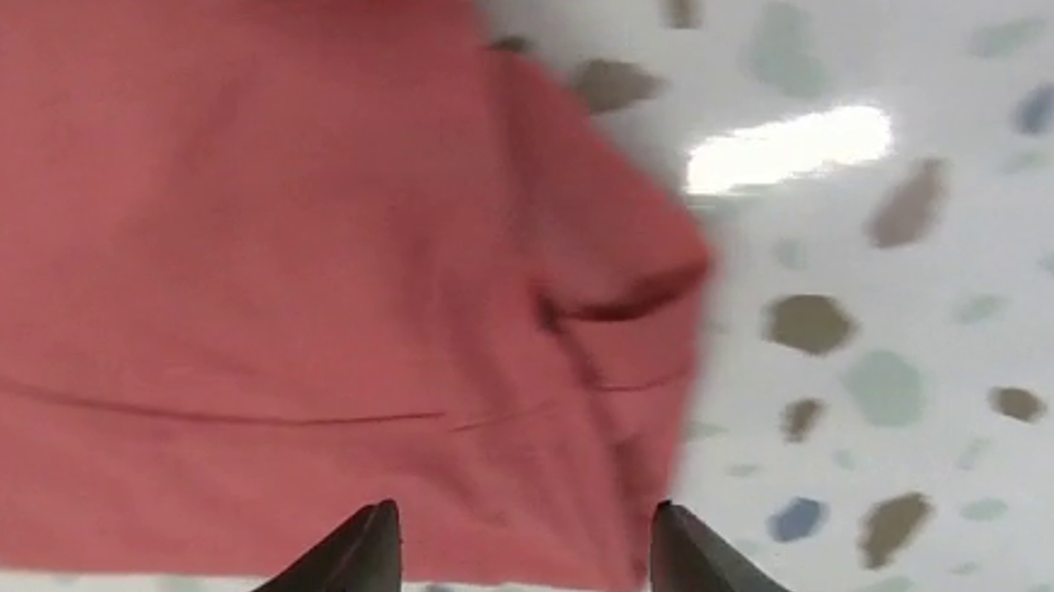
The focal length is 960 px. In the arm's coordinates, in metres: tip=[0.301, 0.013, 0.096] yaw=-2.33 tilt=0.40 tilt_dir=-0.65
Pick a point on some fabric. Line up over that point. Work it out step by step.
Fabric: at (165, 235)
Going straight down, the gripper lands at: (545, 322)
Error right in the picture ≈ -0.089 m
Error up in the picture ≈ 0.020 m
Picture right, in the arm's axes = (cos(yaw), sin(yaw)) = (cos(-2.33), sin(-2.33)) = (-0.688, -0.725)
Picture up, in the arm's axes = (-sin(yaw), cos(yaw)) = (0.725, -0.688)
Move = error right · picture right + error up · picture up = -0.089 · (-0.688, -0.725) + 0.020 · (0.725, -0.688) = (0.076, 0.051) m
Goal = tip + move = (0.301, 0.013) + (0.076, 0.051) = (0.377, 0.064) m
Length of the move = √(0.076² + 0.051²) = 0.092 m
Already lined up (within 0.02 m)? 0.092 ≥ 0.02, so no
